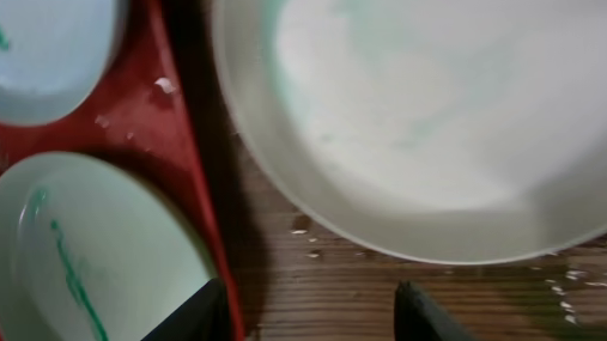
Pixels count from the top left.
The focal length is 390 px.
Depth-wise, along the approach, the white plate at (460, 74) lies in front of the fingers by nine centimetres.
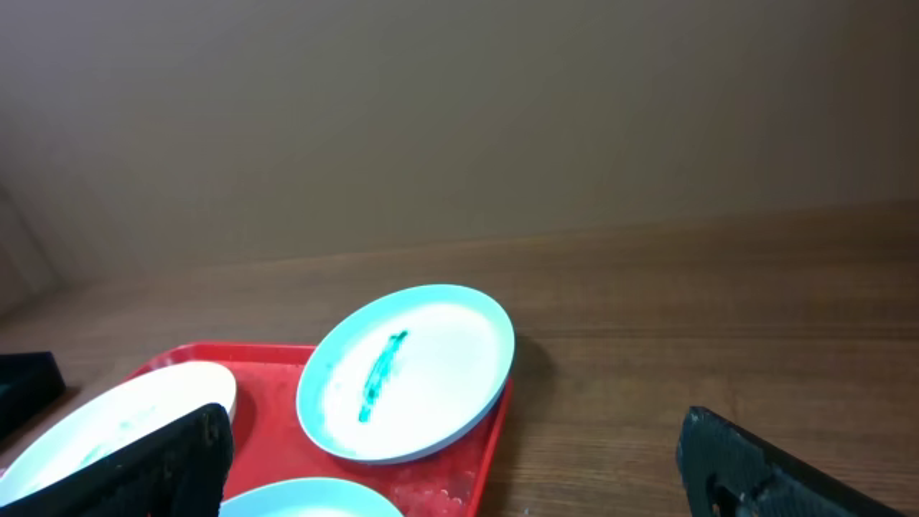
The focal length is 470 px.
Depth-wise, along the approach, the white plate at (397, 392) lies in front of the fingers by twenty-two centimetres.
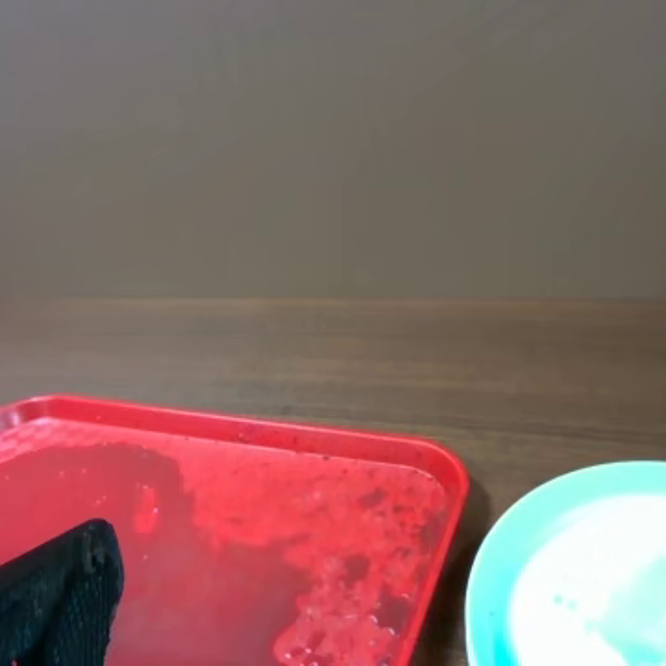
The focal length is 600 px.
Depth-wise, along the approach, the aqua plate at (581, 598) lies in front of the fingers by thirteen centimetres.
